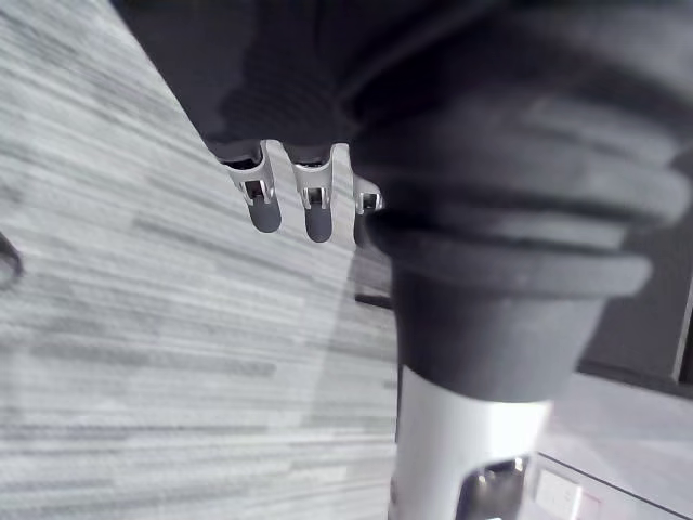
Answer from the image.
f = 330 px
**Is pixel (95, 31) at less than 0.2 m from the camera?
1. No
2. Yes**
1

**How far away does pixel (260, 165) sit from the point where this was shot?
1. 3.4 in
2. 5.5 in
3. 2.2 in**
2

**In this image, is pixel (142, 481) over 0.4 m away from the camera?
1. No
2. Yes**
2

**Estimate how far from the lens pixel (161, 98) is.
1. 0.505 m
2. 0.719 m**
1

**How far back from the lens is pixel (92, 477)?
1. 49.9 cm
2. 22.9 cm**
1

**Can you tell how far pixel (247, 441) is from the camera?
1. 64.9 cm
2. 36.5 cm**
1

